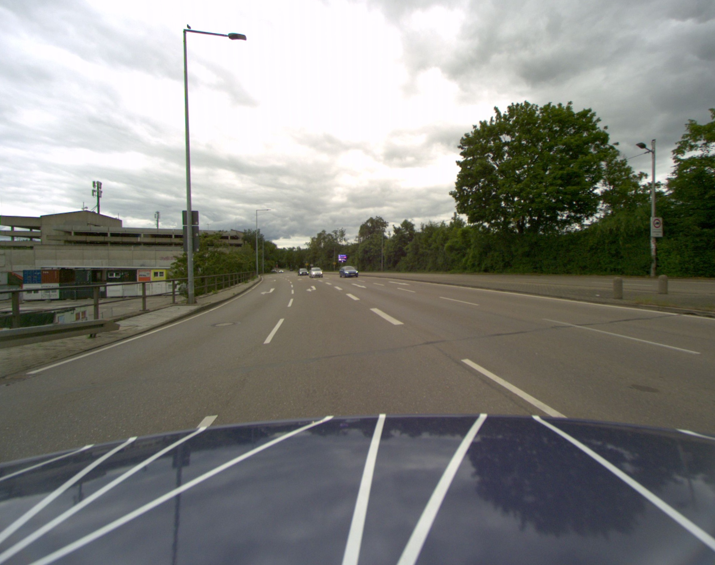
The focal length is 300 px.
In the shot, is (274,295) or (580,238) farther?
(580,238)

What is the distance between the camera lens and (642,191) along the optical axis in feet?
66.0

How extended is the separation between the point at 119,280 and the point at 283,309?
228 feet

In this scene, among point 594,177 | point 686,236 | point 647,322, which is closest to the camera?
point 647,322

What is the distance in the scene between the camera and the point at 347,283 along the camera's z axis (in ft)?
85.4

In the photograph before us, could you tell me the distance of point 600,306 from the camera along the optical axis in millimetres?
9071

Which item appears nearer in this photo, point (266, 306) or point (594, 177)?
point (266, 306)

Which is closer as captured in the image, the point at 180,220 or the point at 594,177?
the point at 180,220

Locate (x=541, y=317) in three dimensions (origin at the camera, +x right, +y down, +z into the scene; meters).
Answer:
(5.12, 0.98, 7.94)

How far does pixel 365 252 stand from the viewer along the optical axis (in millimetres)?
69299

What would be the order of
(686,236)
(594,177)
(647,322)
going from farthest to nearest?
(594,177) → (686,236) → (647,322)

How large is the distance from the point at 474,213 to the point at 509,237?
485cm

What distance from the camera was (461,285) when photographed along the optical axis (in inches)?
718

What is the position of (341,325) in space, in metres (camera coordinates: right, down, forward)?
(-0.39, 1.17, 8.43)

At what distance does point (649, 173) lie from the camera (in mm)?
18825

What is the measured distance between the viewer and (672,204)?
17.0m

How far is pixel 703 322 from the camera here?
6.43 metres

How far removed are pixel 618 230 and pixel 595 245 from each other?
5.41 feet

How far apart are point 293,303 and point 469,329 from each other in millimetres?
8989

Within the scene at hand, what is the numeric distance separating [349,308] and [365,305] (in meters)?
0.74

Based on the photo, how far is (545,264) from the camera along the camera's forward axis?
2503cm

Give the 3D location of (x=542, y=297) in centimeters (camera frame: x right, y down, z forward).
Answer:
(749, 60, 1151)

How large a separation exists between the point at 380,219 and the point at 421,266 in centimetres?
2852
